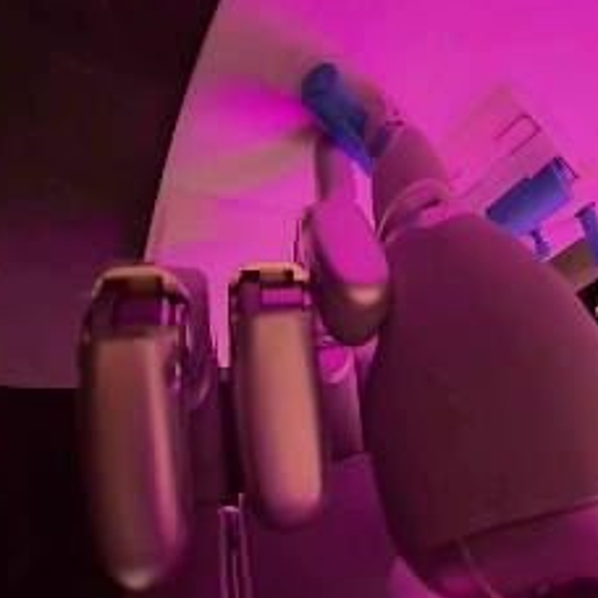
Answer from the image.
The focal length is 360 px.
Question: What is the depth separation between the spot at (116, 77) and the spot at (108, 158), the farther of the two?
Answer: About 2.5 cm further away.

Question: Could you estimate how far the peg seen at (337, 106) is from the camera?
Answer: That's 10.7 cm.

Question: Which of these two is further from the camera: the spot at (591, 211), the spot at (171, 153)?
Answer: Probably the spot at (591, 211).

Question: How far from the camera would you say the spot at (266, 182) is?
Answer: It's roughly 14.7 cm from the lens.

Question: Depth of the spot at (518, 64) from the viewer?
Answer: 10.7 cm or so.

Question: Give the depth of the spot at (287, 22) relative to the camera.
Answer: Estimated at 9.0 cm.

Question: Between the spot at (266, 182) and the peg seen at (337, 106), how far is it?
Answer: Looks like 4.9 cm.

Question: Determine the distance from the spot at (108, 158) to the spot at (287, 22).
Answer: It comes to 7.8 cm.

